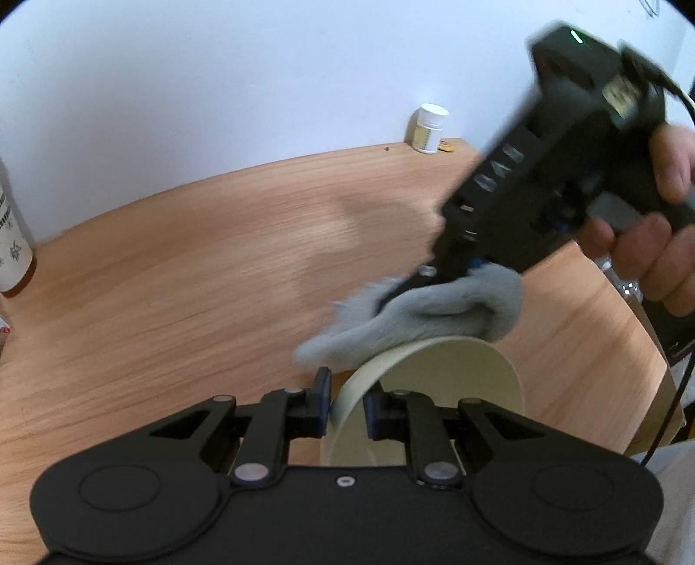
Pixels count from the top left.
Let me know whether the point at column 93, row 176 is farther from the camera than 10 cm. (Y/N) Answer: Y.
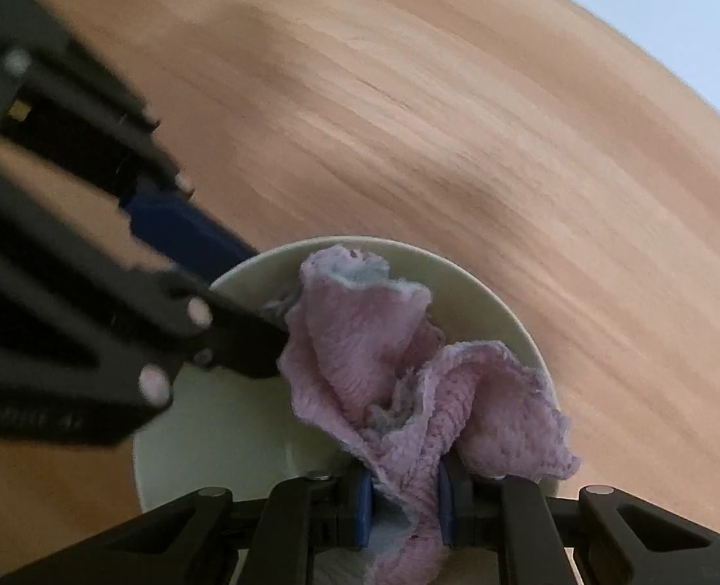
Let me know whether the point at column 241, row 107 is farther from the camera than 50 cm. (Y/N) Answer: N.
